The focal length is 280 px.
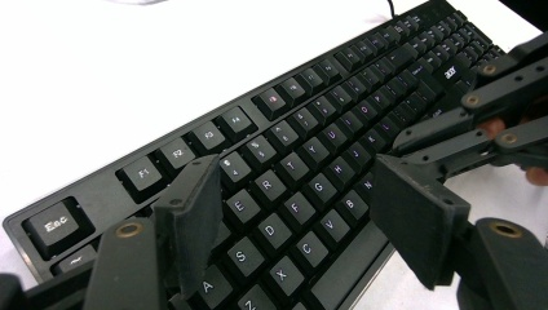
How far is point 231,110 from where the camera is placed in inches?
6.31

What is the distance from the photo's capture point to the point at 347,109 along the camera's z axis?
19.6 cm

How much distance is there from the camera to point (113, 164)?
13.1 cm

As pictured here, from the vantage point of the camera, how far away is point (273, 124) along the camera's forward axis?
0.554ft

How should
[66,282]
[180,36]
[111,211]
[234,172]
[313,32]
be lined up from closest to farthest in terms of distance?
[66,282] → [111,211] → [234,172] → [180,36] → [313,32]

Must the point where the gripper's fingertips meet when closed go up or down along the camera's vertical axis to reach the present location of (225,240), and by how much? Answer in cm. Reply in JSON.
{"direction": "down", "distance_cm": 3.2}

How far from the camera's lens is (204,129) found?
0.490 ft

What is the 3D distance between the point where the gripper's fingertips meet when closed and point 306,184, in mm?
44

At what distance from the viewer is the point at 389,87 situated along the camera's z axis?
0.215 metres

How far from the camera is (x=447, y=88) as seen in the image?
0.805 feet

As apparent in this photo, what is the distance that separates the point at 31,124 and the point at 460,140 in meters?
0.224

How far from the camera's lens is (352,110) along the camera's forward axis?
0.628 ft

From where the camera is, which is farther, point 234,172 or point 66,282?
point 234,172

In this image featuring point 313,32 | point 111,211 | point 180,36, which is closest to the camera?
point 111,211

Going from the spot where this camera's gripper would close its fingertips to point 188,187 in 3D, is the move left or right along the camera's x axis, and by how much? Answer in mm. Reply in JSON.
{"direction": "left", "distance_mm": 33}

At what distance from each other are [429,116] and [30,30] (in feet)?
0.915

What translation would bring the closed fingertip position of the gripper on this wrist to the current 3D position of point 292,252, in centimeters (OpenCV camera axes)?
(0.0, 4.1, 2.5)

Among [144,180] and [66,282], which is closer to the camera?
[66,282]

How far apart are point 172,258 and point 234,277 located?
66 millimetres

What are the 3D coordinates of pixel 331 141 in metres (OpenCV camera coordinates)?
(0.035, -0.009, 0.173)

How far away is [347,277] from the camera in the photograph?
14.1 centimetres

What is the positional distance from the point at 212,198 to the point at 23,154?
0.381 feet

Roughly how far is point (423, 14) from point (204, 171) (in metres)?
0.306

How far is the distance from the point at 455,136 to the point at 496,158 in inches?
0.86

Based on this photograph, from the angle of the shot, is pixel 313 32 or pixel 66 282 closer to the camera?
pixel 66 282

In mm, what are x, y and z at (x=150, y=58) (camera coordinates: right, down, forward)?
(-83, -65, 189)

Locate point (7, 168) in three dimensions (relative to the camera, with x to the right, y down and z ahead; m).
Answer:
(-0.129, 0.006, 0.134)
